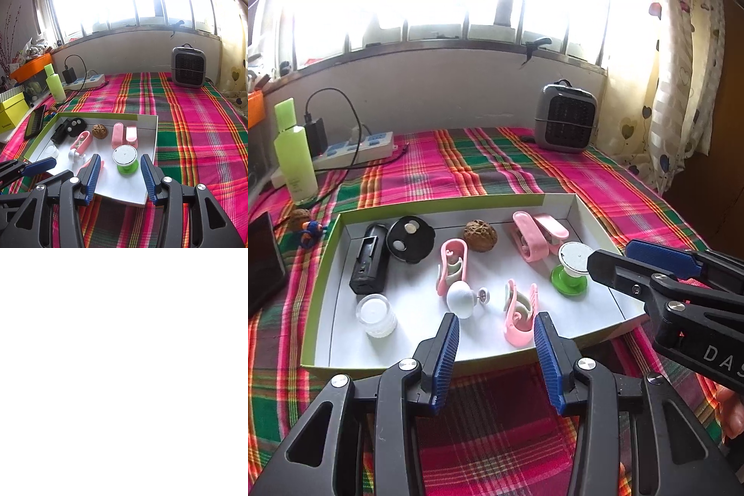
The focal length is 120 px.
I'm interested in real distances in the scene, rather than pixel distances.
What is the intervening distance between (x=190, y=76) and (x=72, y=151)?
375 millimetres

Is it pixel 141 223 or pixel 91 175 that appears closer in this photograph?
pixel 91 175

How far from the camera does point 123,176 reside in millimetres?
164

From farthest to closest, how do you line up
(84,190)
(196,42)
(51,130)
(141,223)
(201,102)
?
(196,42) > (201,102) > (51,130) > (141,223) > (84,190)

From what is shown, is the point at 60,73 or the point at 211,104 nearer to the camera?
the point at 211,104

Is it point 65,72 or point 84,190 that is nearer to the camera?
point 84,190

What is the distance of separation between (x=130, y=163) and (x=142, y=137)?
0.249 feet

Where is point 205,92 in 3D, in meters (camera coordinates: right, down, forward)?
(0.270, -0.107, 0.310)

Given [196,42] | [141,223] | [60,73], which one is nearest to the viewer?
[141,223]

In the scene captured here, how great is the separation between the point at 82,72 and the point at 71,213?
2.205 ft

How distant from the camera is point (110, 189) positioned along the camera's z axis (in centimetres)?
15.0

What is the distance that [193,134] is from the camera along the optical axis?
0.656ft

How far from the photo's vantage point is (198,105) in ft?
0.856

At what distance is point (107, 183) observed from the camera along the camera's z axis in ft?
0.519

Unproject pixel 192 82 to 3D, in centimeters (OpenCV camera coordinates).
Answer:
(22.1, -13.5, 31.2)

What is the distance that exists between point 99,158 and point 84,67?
60.4cm

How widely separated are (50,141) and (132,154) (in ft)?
0.674

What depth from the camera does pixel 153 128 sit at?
21.9 centimetres

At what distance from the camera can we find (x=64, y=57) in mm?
532

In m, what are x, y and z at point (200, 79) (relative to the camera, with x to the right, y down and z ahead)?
(0.243, -0.140, 0.295)

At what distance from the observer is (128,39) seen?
45.1cm

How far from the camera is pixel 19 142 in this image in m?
0.265

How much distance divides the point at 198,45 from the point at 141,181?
2.053 ft
